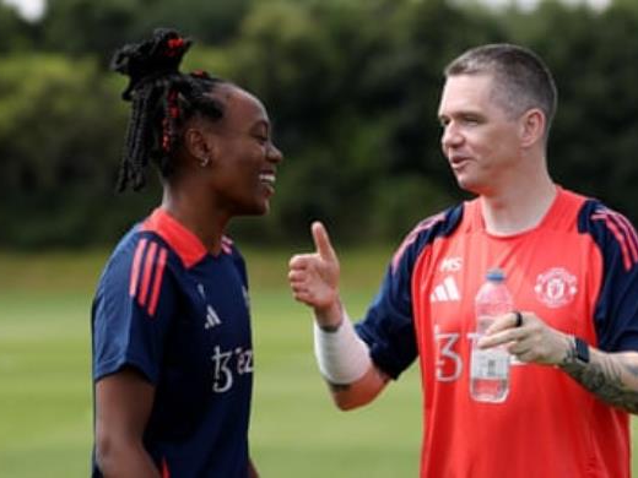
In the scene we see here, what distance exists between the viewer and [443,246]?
35.6 feet

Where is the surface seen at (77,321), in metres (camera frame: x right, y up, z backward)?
(-4.65, -1.60, -65.04)

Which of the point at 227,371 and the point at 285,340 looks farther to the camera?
the point at 285,340

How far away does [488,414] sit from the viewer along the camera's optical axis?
33.8 feet

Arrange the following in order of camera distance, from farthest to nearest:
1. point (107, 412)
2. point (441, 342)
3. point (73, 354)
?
point (73, 354), point (441, 342), point (107, 412)

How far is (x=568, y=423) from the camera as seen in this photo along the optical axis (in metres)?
10.2

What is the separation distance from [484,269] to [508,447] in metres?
0.61

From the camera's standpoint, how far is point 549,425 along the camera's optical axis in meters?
10.2

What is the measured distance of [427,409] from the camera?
10.7m

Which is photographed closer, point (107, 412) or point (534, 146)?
point (107, 412)

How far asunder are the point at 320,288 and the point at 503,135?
0.77 metres

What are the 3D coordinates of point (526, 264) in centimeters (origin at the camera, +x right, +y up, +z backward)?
(64, -8, -1042)

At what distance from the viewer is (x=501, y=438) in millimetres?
10301

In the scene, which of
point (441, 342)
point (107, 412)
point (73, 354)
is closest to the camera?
point (107, 412)

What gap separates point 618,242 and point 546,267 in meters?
0.27

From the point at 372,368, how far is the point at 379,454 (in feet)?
48.9

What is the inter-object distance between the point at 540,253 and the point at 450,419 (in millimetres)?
592

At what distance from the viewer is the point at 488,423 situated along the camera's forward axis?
406 inches

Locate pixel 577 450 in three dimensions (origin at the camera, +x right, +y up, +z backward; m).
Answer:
(0.78, -0.64, -10.20)

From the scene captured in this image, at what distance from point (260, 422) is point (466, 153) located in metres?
20.4

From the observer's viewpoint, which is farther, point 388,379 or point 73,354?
point 73,354

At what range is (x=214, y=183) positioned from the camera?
961cm

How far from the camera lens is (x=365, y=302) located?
248 ft
